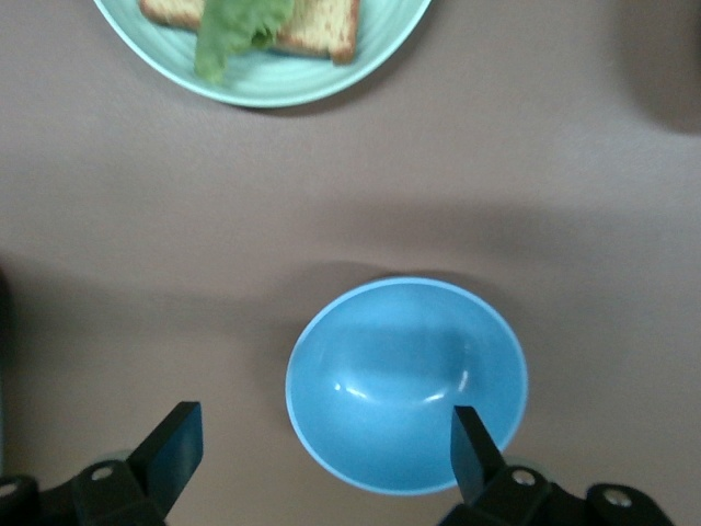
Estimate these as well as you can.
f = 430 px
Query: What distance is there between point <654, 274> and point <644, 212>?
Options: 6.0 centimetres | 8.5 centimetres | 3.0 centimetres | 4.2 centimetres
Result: 4.2 centimetres
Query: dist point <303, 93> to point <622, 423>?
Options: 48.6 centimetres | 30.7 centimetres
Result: 30.7 centimetres
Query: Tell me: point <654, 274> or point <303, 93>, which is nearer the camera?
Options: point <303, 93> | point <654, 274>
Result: point <303, 93>
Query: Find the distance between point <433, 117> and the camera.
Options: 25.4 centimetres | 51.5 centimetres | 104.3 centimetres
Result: 25.4 centimetres
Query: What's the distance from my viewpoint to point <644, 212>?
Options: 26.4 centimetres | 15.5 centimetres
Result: 26.4 centimetres
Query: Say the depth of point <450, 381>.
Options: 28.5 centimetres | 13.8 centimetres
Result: 28.5 centimetres
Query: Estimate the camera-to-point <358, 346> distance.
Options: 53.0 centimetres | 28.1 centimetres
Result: 28.1 centimetres
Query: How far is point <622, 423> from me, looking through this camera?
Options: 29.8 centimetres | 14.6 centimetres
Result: 29.8 centimetres
